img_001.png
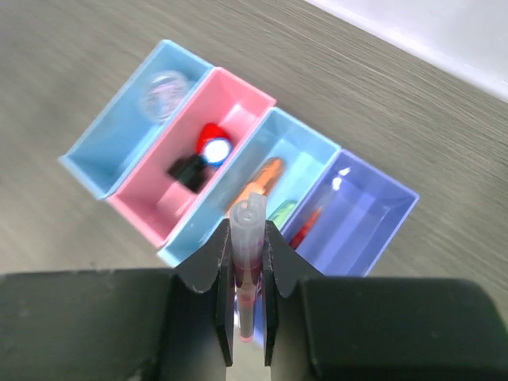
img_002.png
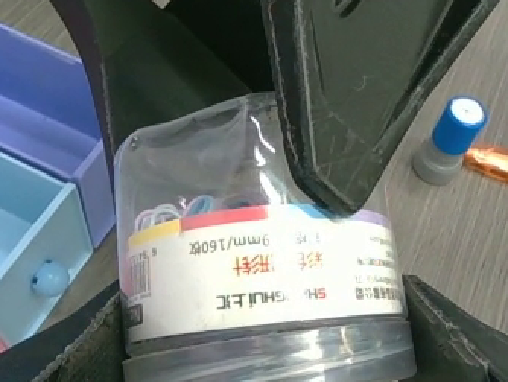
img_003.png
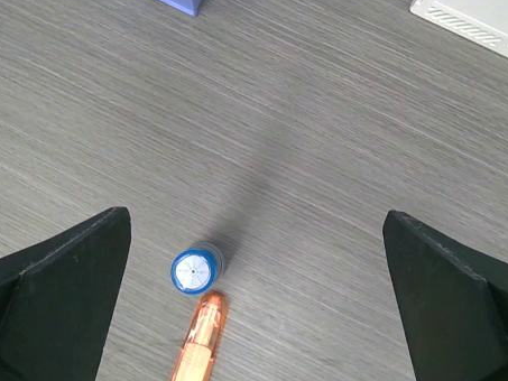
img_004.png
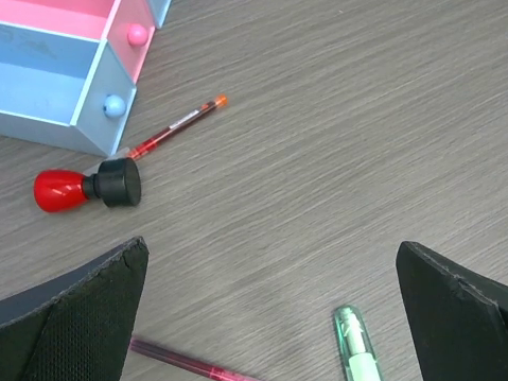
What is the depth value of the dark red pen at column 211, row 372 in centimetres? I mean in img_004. 31.2 centimeters
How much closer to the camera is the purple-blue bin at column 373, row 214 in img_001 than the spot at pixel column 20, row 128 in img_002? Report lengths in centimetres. 9.5 centimeters
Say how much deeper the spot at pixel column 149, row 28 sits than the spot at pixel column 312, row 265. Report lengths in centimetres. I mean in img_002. 9.0 centimeters
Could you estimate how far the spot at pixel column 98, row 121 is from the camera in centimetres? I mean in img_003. 34.7 centimeters
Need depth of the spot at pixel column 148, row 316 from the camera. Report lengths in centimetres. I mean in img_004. 33.4 centimeters
